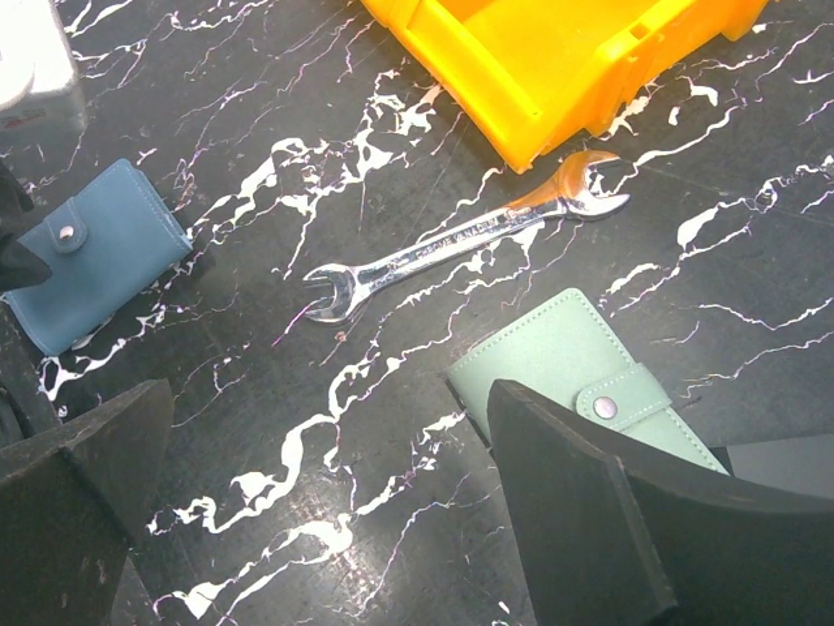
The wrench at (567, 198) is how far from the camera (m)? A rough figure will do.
0.30 metres
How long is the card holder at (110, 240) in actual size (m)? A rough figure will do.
0.11 metres
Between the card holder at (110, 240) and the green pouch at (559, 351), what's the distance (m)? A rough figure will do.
0.25 metres
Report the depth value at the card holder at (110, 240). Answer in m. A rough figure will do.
0.33 metres
